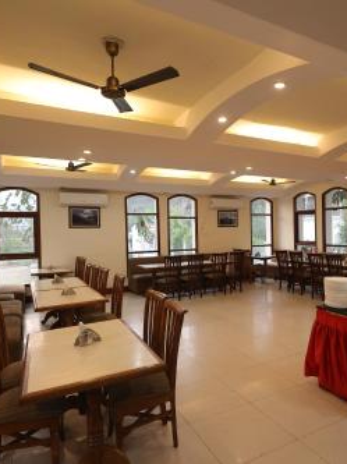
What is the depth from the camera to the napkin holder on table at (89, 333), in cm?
225.9
